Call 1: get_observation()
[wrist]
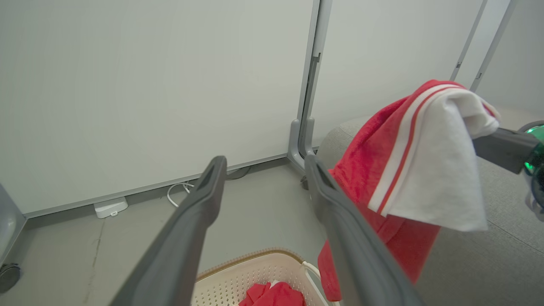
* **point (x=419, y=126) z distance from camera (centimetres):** 14.1
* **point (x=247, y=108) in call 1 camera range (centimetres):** 73.3
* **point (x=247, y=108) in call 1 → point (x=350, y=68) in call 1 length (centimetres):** 48.0
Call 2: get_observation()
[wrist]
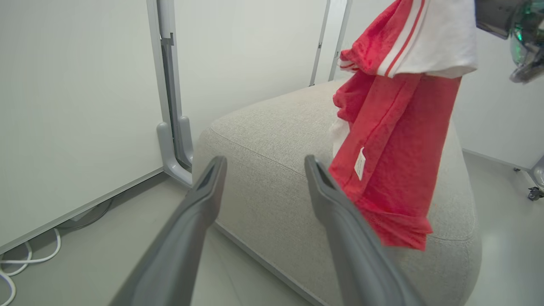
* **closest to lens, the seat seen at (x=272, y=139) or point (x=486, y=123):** seat seen at (x=272, y=139)
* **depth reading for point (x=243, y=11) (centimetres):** 74.6
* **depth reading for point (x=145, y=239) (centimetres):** 56.0
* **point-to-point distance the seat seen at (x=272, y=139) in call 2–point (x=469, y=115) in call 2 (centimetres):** 127.9
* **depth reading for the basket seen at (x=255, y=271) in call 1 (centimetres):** 45.2
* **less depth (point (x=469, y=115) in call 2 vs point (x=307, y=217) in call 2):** point (x=307, y=217) in call 2
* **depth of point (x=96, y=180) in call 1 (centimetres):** 61.0
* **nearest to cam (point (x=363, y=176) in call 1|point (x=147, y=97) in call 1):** point (x=363, y=176) in call 1
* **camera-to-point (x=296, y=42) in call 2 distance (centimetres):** 112.2
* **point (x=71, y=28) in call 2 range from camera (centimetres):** 39.7
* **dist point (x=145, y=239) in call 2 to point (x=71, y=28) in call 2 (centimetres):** 53.0
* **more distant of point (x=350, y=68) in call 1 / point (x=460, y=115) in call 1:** point (x=350, y=68) in call 1
